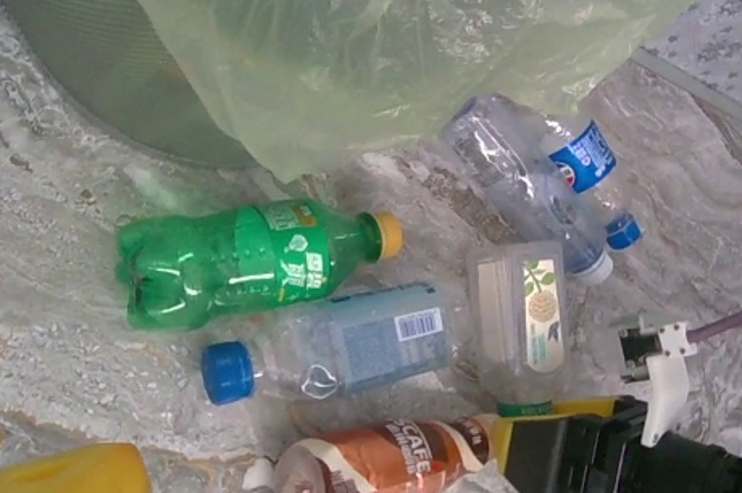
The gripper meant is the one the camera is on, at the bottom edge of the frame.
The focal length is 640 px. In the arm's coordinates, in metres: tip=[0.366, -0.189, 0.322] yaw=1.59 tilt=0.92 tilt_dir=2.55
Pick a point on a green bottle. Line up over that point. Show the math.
Green bottle: at (191, 271)
Going straight down, the gripper lands at: (109, 428)
Offset right in the picture ≈ 0.018 m
Offset up in the picture ≈ 0.078 m
Picture right, in the arm's axes = (cos(yaw), sin(yaw)) = (cos(1.59), sin(1.59)) = (-0.019, 1.000)
Picture up, in the arm's axes = (-sin(yaw), cos(yaw)) = (-1.000, -0.019)
Move = offset right × picture right + offset up × picture up = 0.018 × (-0.019, 1.000) + 0.078 × (-1.000, -0.019) = (-0.078, 0.017) m
Target = tip + move = (0.366, -0.189) + (-0.078, 0.017) = (0.288, -0.172) m
Distance to move = √((-0.078)² + 0.017²) = 0.080 m
Already lined up (within 0.02 m)? 0.080 ≥ 0.02, so no
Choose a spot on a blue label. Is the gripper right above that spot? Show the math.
Blue label: at (584, 161)
Going straight down, the gripper lands at: (109, 428)
Offset right in the picture ≈ 0.303 m
Offset up in the picture ≈ 0.203 m
Picture right, in the arm's axes = (cos(yaw), sin(yaw)) = (cos(1.59), sin(1.59)) = (-0.019, 1.000)
Picture up, in the arm's axes = (-sin(yaw), cos(yaw)) = (-1.000, -0.019)
Move = offset right × picture right + offset up × picture up = 0.303 × (-0.019, 1.000) + 0.203 × (-1.000, -0.019) = (-0.209, 0.299) m
Target = tip + move = (0.366, -0.189) + (-0.209, 0.299) = (0.157, 0.110) m
Distance to move = √((-0.209)² + 0.299²) = 0.365 m
Lined up (within 0.02 m)? 0.365 ≥ 0.02, so no
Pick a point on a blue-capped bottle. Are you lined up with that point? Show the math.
Blue-capped bottle: at (341, 347)
Going straight down, the gripper lands at: (109, 428)
Offset right in the picture ≈ 0.102 m
Offset up in the picture ≈ 0.045 m
Picture right, in the arm's axes = (cos(yaw), sin(yaw)) = (cos(1.59), sin(1.59)) = (-0.019, 1.000)
Picture up, in the arm's axes = (-sin(yaw), cos(yaw)) = (-1.000, -0.019)
Move = offset right × picture right + offset up × picture up = 0.102 × (-0.019, 1.000) + 0.045 × (-1.000, -0.019) = (-0.047, 0.101) m
Target = tip + move = (0.366, -0.189) + (-0.047, 0.101) = (0.319, -0.088) m
Distance to move = √((-0.047)² + 0.101²) = 0.111 m
Lined up (within 0.02 m)? 0.111 ≥ 0.02, so no
